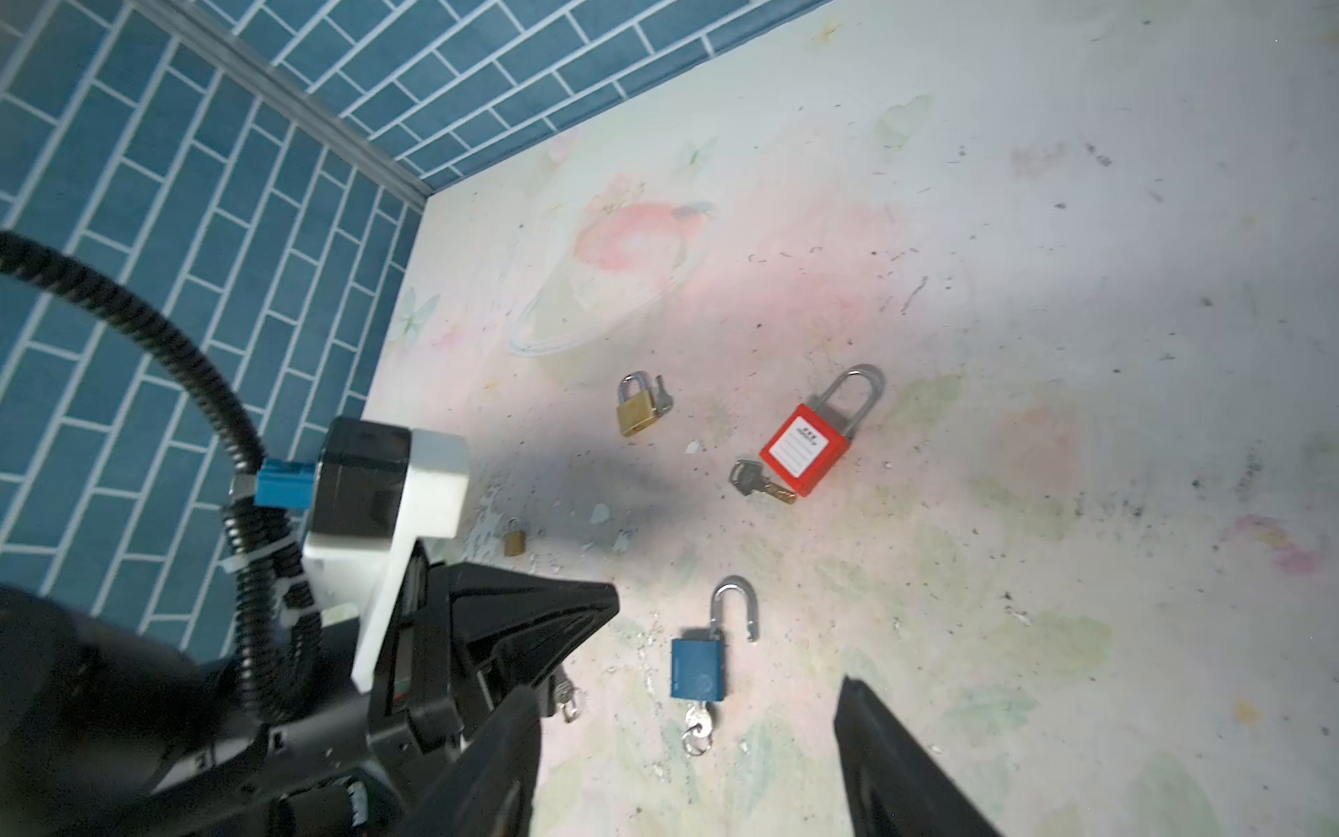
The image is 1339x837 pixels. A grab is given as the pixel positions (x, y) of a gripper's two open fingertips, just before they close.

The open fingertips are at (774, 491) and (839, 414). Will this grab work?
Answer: Yes

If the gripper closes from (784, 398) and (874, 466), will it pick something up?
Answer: Yes

